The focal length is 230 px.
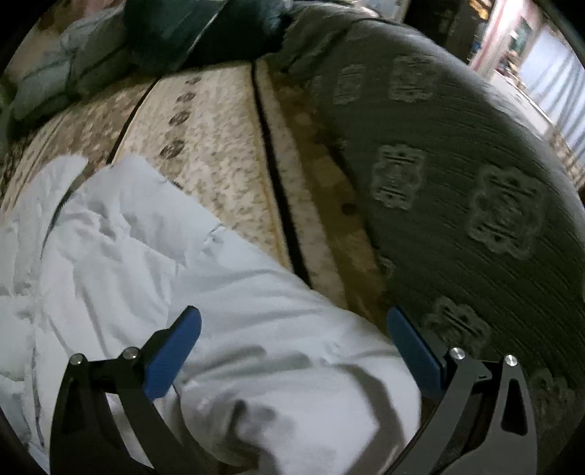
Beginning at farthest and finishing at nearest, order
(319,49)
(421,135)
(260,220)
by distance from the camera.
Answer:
(319,49), (260,220), (421,135)

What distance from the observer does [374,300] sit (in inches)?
8.63

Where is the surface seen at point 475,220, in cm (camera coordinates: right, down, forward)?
(14.8, -1.6, 13.6)

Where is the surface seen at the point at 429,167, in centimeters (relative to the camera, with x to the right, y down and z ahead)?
(13.0, -6.9, 17.5)

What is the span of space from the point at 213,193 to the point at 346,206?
176 millimetres

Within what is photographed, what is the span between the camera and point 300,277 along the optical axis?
240 millimetres

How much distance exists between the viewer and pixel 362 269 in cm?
23.5

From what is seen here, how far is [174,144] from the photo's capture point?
326mm

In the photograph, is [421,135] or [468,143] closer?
[468,143]

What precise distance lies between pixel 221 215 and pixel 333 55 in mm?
335

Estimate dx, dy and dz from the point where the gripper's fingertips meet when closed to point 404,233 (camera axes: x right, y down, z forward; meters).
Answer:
(0.112, -0.043, 0.075)

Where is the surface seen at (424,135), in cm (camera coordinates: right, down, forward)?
(13.0, -10.3, 17.6)

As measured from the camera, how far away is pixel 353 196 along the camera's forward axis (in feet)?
0.898

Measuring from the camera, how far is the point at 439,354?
6.5cm

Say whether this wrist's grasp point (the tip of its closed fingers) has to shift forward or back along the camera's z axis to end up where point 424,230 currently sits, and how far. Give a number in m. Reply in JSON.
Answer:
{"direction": "forward", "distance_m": 0.054}

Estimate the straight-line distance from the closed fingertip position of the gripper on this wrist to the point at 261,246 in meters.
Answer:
0.134

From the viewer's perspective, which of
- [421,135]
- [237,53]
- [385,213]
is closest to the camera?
[421,135]

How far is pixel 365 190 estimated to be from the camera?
0.839 feet

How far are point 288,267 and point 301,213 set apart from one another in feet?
0.235

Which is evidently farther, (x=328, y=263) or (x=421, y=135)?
(x=328, y=263)

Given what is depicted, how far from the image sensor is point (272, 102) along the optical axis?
14.88 inches

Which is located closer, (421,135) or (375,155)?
(421,135)

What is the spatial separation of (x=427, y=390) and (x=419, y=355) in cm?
1.7

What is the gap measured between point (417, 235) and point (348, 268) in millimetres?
84

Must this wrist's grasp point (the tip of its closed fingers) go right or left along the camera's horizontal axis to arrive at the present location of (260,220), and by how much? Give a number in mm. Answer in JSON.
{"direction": "left", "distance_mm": 39}

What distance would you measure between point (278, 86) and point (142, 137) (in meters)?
0.307

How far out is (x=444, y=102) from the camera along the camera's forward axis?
0.484ft
